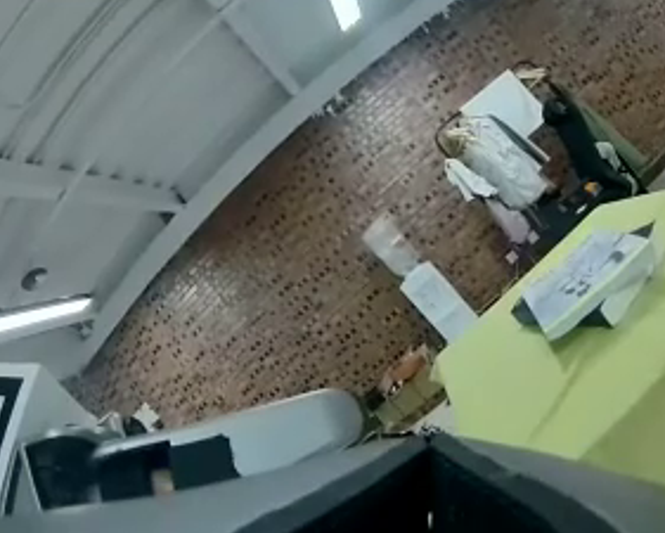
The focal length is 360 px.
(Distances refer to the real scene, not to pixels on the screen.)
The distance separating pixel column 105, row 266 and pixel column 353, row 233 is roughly 2.6 m.
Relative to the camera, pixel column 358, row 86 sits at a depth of 3.0 m.
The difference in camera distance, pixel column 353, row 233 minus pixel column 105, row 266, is -0.6 m.
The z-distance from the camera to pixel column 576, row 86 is 2.5 m.
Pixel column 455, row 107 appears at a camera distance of 2.8 m.
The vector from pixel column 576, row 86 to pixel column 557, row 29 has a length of 0.6 m.
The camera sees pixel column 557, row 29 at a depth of 2.5 m.
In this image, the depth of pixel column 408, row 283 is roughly 2.6 m.
